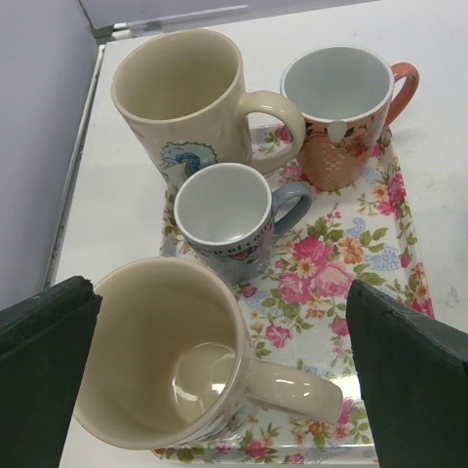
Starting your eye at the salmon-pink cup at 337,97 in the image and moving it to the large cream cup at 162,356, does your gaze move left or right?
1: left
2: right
1
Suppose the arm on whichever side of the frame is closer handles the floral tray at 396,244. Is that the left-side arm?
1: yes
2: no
2
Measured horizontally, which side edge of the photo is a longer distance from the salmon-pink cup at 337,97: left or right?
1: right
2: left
2
